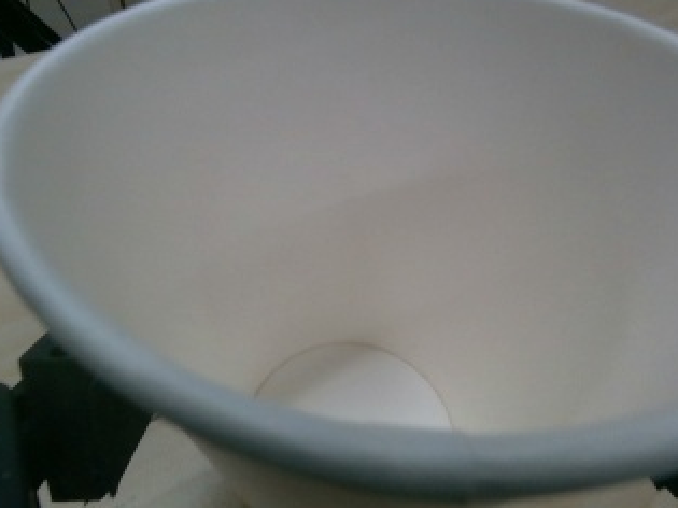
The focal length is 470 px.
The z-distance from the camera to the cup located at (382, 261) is 119 mm.
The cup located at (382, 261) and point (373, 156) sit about 27 mm from each other.
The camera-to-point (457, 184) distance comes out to 107 mm.
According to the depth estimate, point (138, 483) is 127 mm from the camera.
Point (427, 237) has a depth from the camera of 113 mm.
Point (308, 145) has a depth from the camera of 121 mm.
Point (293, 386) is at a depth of 135 mm.
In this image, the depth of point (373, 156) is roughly 118 mm.
